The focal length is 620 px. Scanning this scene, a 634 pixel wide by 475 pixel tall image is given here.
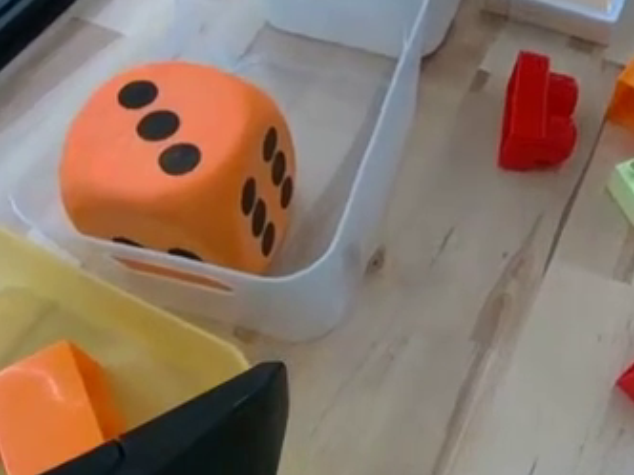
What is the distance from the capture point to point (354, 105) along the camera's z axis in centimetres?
38.9

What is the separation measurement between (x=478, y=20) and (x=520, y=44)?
36 millimetres

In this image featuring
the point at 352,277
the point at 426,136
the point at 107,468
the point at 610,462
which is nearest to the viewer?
the point at 107,468

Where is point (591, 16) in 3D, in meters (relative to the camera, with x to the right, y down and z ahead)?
(0.176, -0.144, 0.382)

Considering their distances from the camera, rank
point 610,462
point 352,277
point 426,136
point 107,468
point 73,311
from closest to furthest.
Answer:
point 107,468, point 610,462, point 352,277, point 73,311, point 426,136

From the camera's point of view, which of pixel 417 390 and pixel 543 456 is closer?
pixel 543 456

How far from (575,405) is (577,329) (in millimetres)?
40

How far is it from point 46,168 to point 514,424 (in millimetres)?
299

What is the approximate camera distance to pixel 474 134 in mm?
366

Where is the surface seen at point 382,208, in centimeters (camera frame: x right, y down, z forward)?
(3.7, -1.6, 34.3)

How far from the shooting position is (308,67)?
1.342ft

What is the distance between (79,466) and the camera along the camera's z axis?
0.238 feet

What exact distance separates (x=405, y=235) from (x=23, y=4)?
11.50 inches

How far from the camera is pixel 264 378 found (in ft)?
0.327

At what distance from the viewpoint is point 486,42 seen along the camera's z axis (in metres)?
0.403

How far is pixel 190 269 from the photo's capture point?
0.264 m

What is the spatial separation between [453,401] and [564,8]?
268mm

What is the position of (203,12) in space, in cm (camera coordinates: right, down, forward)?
(-7.3, -15.1, 44.7)

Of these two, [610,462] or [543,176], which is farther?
[543,176]

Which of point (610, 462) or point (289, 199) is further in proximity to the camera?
point (289, 199)

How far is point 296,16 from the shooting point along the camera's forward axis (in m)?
0.405

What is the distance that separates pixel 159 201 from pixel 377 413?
0.440 feet

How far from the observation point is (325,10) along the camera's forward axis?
389 mm
